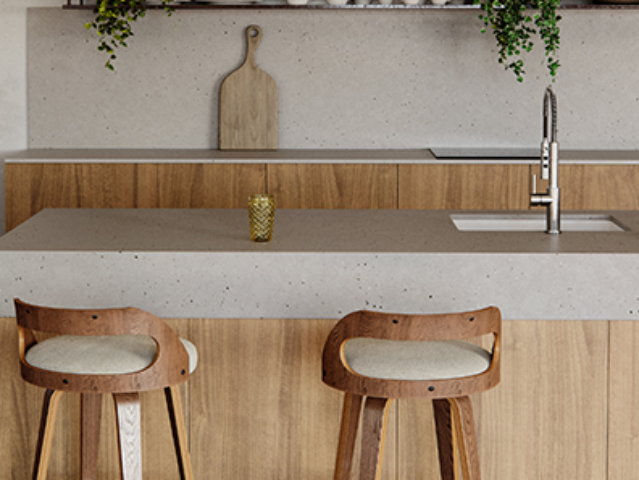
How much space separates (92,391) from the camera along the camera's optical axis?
9.29 ft

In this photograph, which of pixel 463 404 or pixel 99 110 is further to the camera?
pixel 99 110

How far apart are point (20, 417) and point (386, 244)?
3.80 feet

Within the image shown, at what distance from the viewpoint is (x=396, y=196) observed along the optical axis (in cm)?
550

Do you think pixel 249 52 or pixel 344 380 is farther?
pixel 249 52

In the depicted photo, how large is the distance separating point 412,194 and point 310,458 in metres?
2.33

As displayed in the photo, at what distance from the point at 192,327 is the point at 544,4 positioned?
9.51 ft

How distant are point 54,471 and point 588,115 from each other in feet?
11.9

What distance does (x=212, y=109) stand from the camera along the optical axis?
5.97 m

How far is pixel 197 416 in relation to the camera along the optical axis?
11.0 feet

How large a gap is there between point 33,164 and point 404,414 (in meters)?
2.80

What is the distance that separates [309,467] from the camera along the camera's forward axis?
11.0ft

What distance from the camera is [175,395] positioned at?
3.03 m

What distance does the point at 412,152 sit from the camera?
5.84 m

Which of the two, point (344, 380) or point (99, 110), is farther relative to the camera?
point (99, 110)

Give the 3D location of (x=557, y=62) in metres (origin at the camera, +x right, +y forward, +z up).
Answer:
(1.17, 5.72, 0.88)

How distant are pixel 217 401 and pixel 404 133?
2.94 metres

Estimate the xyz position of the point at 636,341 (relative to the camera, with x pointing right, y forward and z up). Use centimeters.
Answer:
(89, 330, -28)

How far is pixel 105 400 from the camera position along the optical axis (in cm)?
336

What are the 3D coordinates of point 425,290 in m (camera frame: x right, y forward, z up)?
(0.29, 3.28, -0.14)

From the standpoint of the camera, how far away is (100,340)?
3001 mm
